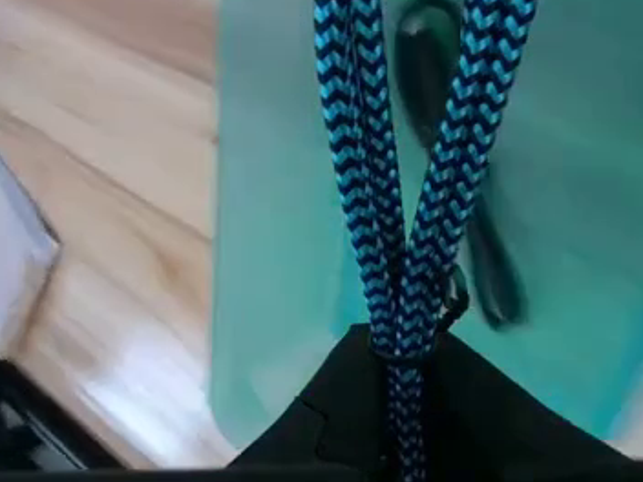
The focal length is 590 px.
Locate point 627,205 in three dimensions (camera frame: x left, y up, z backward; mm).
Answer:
(-90, 10, -171)

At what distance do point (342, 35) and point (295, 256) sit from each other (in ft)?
0.62

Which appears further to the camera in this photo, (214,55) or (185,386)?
(185,386)

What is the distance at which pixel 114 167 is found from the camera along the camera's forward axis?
321 mm

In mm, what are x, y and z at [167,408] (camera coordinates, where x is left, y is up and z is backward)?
(99, -107, -380)

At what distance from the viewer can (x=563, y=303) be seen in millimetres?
194

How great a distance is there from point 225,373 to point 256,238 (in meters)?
0.09

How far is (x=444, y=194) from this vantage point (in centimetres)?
7.9

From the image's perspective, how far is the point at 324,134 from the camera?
229mm

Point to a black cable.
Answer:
[492, 271]

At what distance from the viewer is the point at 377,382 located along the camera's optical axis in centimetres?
8.0

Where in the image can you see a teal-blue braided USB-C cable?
(357,97)

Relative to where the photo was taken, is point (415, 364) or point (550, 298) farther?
point (550, 298)

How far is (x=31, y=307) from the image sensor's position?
441mm

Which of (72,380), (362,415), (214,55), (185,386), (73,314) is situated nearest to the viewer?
(362,415)

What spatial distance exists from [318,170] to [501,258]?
0.264ft

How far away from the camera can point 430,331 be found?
3.40 inches

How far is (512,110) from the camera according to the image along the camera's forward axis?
18.2 cm

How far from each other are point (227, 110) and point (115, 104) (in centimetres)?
7.9
